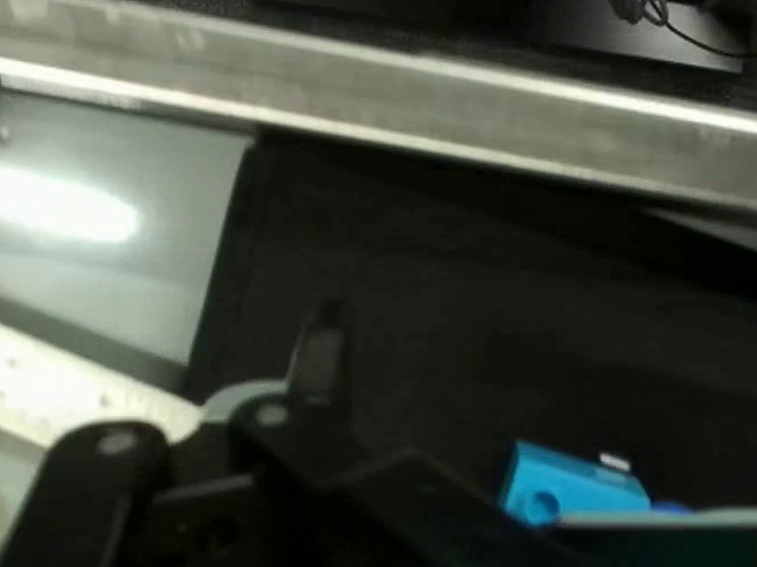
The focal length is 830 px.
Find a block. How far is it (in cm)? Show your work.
Position in the image: (570, 483)
Edge pixels: (504, 479), (688, 507)
Size in pixels = √((688 - 504)² + (507 - 479)²) = 186 px
Real size ≈ 5.3 cm
Depth = focal length · real size / size in pixels = 830 · 5.3 / 186 = 23.7 cm
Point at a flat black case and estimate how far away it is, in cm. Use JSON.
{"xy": [497, 267], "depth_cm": 22.5}
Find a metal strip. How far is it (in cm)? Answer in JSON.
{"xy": [7, 361], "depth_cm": 22.8}
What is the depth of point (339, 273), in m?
0.227
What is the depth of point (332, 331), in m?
0.139
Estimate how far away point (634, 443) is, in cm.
22.7
